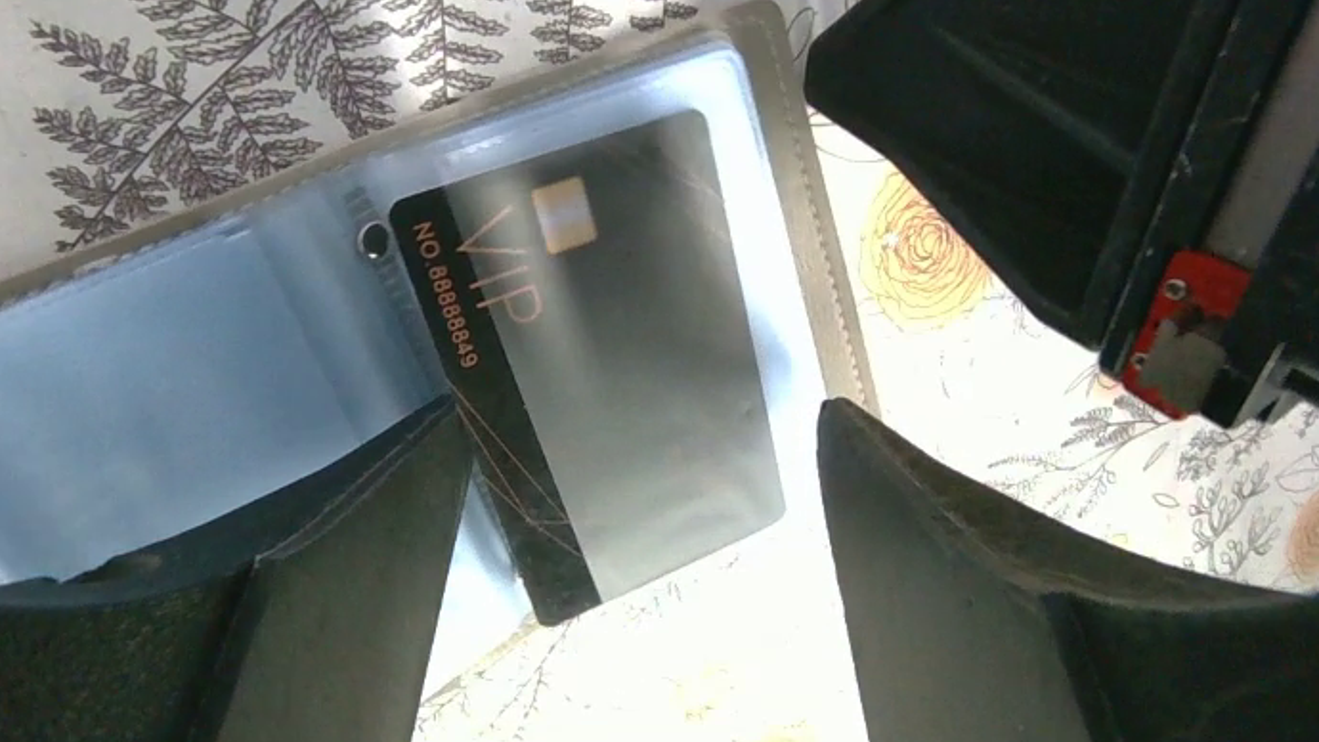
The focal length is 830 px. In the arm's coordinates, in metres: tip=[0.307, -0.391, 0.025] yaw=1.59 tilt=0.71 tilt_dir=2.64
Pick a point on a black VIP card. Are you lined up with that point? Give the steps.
Black VIP card: pixel (572, 268)
Going straight down, the gripper lands at: (641, 404)
Error right in the image: about -0.012 m
Error up in the image: about 0.026 m
Image right, in the arm's axes = (cos(yaw), sin(yaw)) = (cos(1.59), sin(1.59)) = (-0.019, 1.000)
Image up, in the arm's axes = (-sin(yaw), cos(yaw)) = (-1.000, -0.019)
Move = error right * image right + error up * image up = -0.012 * (-0.019, 1.000) + 0.026 * (-1.000, -0.019) = (-0.026, -0.012) m
New position = tip + move = (0.307, -0.391) + (-0.026, -0.012) = (0.281, -0.403) m
Length of the move = sqrt((-0.026)^2 + (-0.012)^2) = 0.029 m
Lined up (within 0.02 m)? 0.029 >= 0.02, so no
